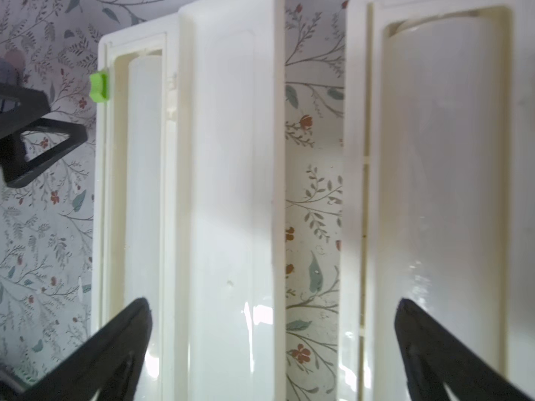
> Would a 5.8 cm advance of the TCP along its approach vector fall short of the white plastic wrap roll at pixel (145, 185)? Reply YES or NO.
YES
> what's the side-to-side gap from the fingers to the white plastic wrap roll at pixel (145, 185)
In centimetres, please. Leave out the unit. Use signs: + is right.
-10.2
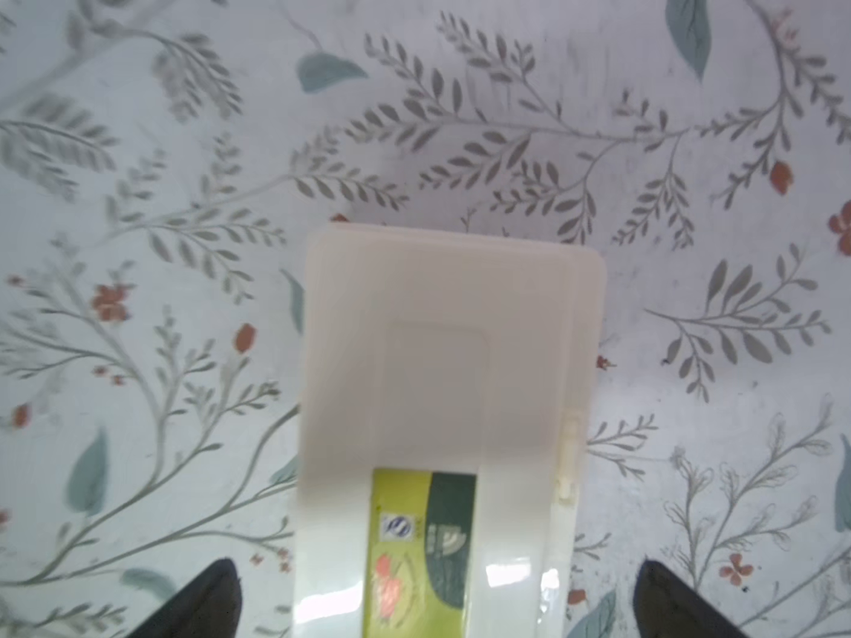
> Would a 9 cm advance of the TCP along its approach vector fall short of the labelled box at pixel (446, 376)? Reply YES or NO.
NO
